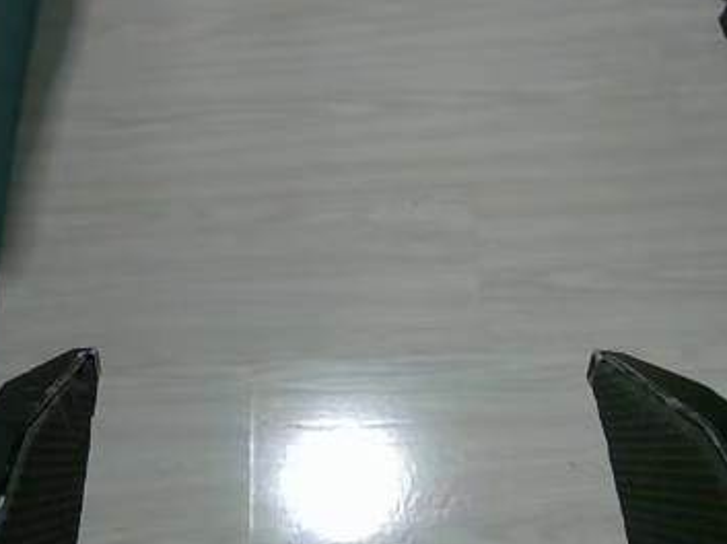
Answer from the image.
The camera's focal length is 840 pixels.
Operator: Compute the depth of the spot at pixel <592, 270> in camera coordinates.
(A) 0.89 m
(B) 1.90 m
(C) 0.42 m
(D) 0.20 m
Robot: A
Operator: From where this photo was taken, how far away is the spot at pixel <499, 530>?
(A) 2.23 m
(B) 1.31 m
(C) 0.45 m
(D) 0.77 m
Robot: D
Operator: What's the range from the camera to the spot at pixel <120, 328>?
(A) 0.55 m
(B) 0.87 m
Robot: B
Operator: the spot at pixel <355, 524> vs the spot at pixel <441, 235>, which is further away
(A) the spot at pixel <441, 235>
(B) the spot at pixel <355, 524>
Robot: A
Operator: Depth reading at the spot at pixel <540, 359>?
(A) 1.25 m
(B) 0.85 m
(C) 0.58 m
Robot: B
Operator: Work out how far the spot at pixel <120, 522> is from the camera's viewpoint.
(A) 0.31 m
(B) 0.49 m
(C) 0.78 m
(D) 0.20 m
Robot: C
